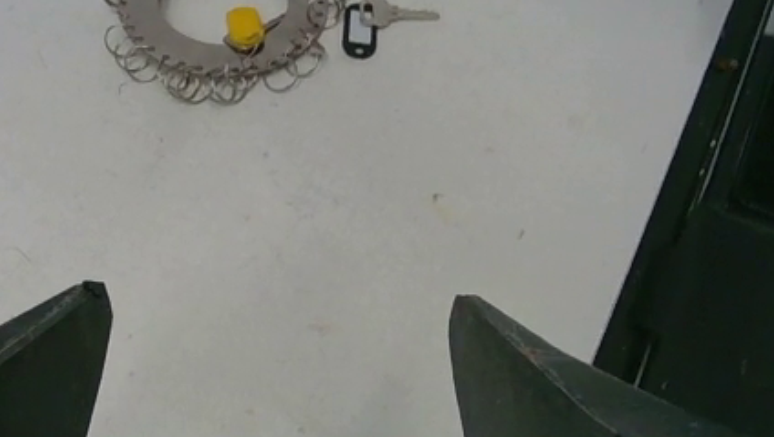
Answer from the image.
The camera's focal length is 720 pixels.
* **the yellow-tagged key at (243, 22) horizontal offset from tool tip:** Left 36 mm
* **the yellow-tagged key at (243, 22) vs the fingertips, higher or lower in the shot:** Higher
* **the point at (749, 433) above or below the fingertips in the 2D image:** Below
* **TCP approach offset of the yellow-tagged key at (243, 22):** 316 mm
